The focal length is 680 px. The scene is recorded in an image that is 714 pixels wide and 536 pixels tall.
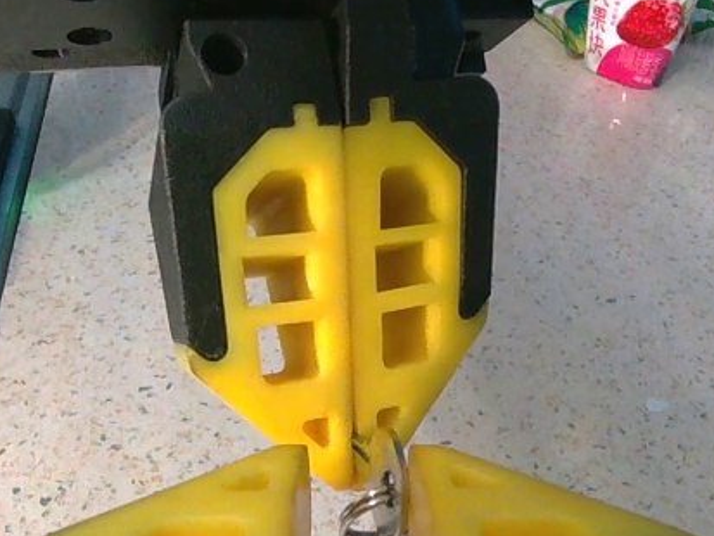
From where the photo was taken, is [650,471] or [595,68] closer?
[650,471]

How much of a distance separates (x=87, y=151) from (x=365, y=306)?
14.94 inches

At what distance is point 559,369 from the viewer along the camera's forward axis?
30.9cm

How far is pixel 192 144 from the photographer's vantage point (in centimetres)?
9.1

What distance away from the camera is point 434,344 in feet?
0.37

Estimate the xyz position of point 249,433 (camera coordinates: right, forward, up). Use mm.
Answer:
(-43, 278, -67)

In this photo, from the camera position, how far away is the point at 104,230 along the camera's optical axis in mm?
372

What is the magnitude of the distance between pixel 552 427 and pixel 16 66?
0.800 ft

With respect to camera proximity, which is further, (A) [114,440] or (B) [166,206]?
(A) [114,440]

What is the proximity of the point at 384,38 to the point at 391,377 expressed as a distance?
53 millimetres

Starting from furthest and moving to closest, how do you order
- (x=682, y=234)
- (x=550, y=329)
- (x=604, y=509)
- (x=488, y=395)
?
(x=682, y=234)
(x=550, y=329)
(x=488, y=395)
(x=604, y=509)

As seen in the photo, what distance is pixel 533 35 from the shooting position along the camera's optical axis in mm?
597

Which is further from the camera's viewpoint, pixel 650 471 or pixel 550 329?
pixel 550 329

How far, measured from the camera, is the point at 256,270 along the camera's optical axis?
0.10 meters

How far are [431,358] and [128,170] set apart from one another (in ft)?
1.14

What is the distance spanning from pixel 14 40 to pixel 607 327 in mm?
296

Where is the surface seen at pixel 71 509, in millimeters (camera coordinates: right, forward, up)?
(-105, 250, -88)

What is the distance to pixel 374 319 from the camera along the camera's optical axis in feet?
0.35

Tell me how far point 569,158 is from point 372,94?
376 millimetres

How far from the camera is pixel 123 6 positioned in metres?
0.09

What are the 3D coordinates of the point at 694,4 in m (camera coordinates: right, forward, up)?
(0.241, 0.472, 0.188)

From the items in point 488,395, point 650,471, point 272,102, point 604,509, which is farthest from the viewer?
point 488,395

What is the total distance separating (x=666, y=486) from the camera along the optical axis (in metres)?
0.27
